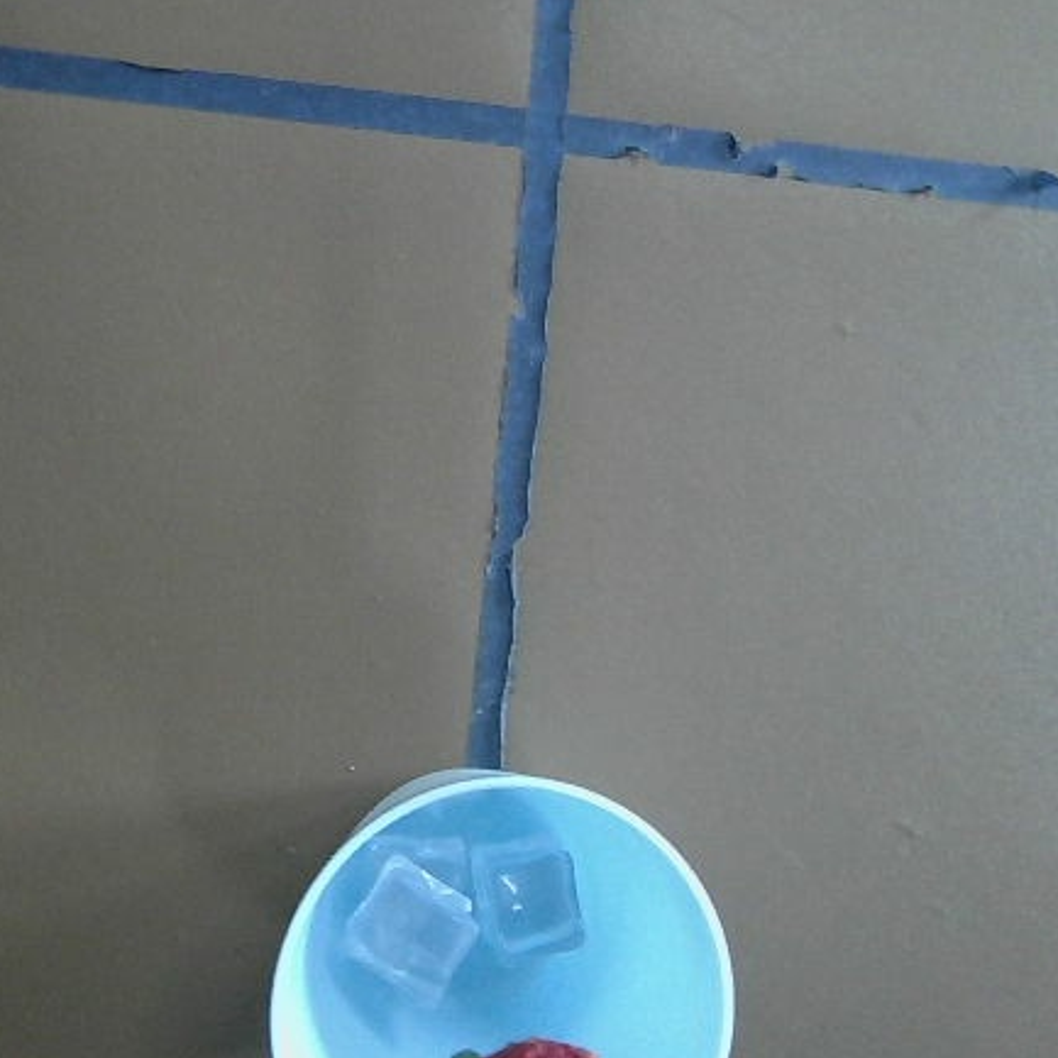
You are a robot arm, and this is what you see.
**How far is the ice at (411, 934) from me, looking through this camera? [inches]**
10.3 in

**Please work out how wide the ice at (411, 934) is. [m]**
0.027 m

